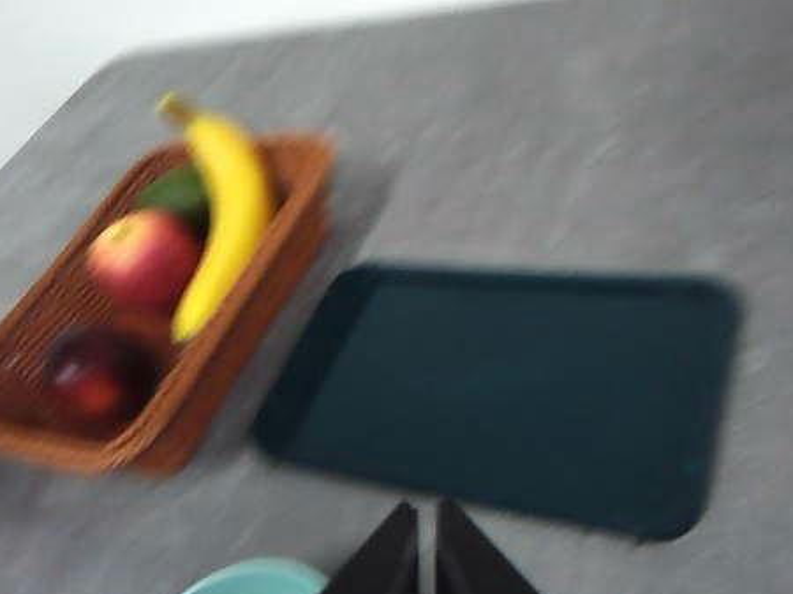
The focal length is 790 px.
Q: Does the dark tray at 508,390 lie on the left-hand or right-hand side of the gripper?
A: right
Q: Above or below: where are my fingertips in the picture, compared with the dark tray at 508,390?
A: below
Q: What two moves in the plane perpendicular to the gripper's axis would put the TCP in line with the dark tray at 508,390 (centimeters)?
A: right: 4.8, down: 11.7
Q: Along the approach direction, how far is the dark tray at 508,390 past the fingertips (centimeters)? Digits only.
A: 29.9
